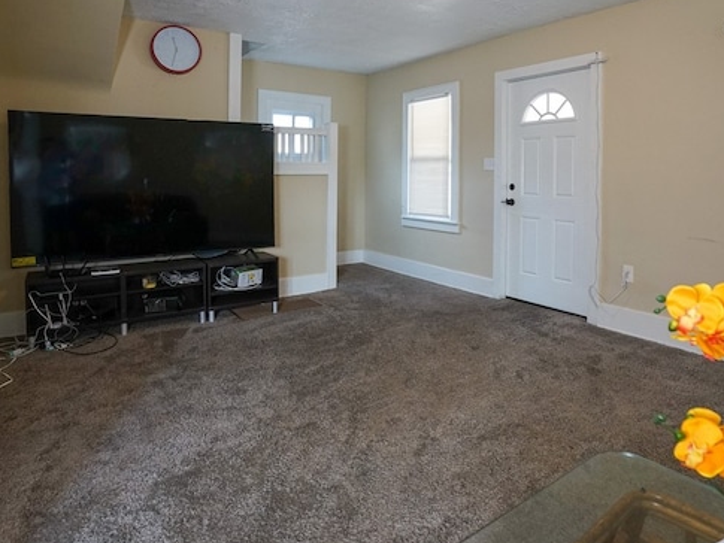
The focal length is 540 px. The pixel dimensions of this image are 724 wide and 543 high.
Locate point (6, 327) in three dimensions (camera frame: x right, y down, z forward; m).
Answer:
(-2.40, 0.38, 3.78)

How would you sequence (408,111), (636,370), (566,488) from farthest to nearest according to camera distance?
(408,111)
(636,370)
(566,488)

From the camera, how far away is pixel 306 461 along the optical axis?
205 cm

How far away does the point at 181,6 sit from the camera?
378cm

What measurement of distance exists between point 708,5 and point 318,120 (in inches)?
151

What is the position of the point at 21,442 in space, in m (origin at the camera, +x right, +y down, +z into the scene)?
(-1.36, 0.68, 2.24)

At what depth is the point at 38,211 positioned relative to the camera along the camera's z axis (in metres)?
3.49

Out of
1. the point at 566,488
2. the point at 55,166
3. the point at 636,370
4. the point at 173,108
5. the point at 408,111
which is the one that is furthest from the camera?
the point at 408,111

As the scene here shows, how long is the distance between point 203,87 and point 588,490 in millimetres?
4128

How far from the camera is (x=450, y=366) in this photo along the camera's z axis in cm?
306

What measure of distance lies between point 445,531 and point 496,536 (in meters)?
0.52

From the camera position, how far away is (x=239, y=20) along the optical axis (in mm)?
4072

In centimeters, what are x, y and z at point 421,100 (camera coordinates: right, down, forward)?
(61, -174, 539)

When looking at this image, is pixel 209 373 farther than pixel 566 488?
Yes

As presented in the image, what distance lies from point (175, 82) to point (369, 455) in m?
3.45

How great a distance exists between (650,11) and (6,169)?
14.3 feet

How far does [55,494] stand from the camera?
1863 millimetres

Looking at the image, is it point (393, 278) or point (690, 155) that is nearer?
point (690, 155)

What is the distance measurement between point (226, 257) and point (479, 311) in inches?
81.1

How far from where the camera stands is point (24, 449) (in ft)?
7.14

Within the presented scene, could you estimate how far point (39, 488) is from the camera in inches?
74.8

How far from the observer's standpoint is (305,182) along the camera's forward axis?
4755 mm
